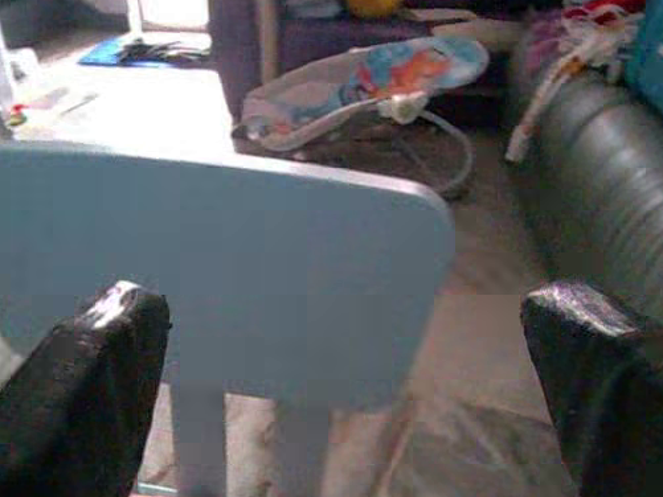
Say which is more distant from the camera: the surface at (350,272) or the surface at (422,414). Answer in a sentence. -> Ranking the surface at (350,272) and the surface at (422,414) by depth, the farther comes out as the surface at (422,414).
At what distance from the camera does the surface at (576,180) appear? Answer in a sentence. -> The surface at (576,180) sits 103.1 cm from the camera.
So how much further back is the surface at (506,496) than the surface at (68,341), then? Answer in a sentence. -> In this image, the surface at (506,496) is behind the surface at (68,341) by roughly 80.0 cm.
